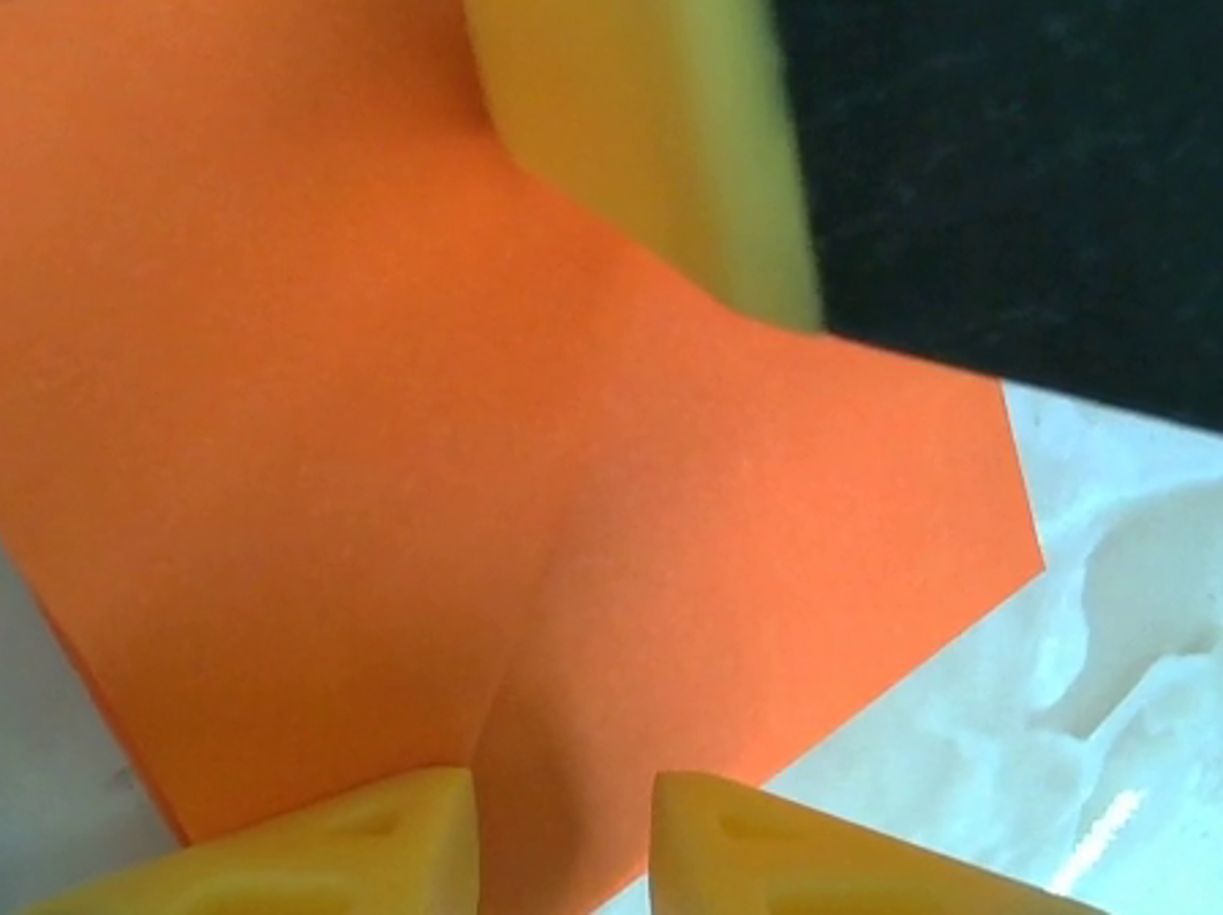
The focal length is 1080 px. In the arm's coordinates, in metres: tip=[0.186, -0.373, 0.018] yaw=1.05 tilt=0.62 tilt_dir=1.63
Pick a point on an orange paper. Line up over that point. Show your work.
Orange paper: pixel (371, 472)
Going straight down, the gripper lands at: (534, 797)
Offset right in the image ≈ -0.014 m
Offset up in the image ≈ 0.031 m
Image right, in the arm's axes = (cos(yaw), sin(yaw)) = (cos(1.05), sin(1.05)) = (0.498, 0.867)
Image up, in the arm's axes = (-sin(yaw), cos(yaw)) = (-0.867, 0.498)
Move = offset right × image right + offset up × image up = -0.014 × (0.498, 0.867) + 0.031 × (-0.867, 0.498) = (-0.034, 0.003) m
New position = tip + move = (0.186, -0.373) + (-0.034, 0.003) = (0.152, -0.370) m
Distance to move = √((-0.034)² + 0.003²) = 0.034 m
Lined up before the move (within 0.02 m)? 0.034 ≥ 0.02, so no
